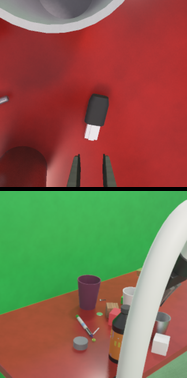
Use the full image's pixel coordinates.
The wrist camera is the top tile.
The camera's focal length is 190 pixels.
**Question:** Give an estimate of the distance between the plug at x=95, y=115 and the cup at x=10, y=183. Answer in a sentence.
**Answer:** The straight-line distance between the plug at x=95, y=115 and the cup at x=10, y=183 is 8.0 centimetres.

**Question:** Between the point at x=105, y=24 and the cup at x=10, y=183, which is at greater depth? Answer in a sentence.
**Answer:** For the point at x=105, y=24 versus the cup at x=10, y=183, the deeper object is the point at x=105, y=24.

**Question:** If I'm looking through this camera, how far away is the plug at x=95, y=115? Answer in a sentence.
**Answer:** Judging by eye, the plug at x=95, y=115 is 16.9 centimetres from the camera.

